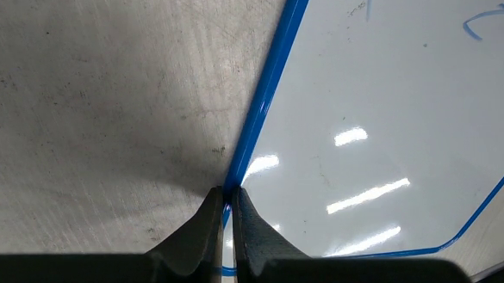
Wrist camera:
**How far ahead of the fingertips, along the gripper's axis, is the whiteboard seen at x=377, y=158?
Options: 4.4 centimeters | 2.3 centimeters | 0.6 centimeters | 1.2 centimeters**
2.3 centimeters

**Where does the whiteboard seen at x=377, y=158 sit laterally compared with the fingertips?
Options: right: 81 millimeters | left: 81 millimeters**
right: 81 millimeters

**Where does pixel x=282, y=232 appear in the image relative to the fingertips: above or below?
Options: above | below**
below

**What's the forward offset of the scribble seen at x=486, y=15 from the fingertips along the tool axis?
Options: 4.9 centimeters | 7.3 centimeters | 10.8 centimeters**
4.9 centimeters

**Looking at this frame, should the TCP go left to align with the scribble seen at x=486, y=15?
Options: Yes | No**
No

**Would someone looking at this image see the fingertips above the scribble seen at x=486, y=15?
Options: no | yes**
no

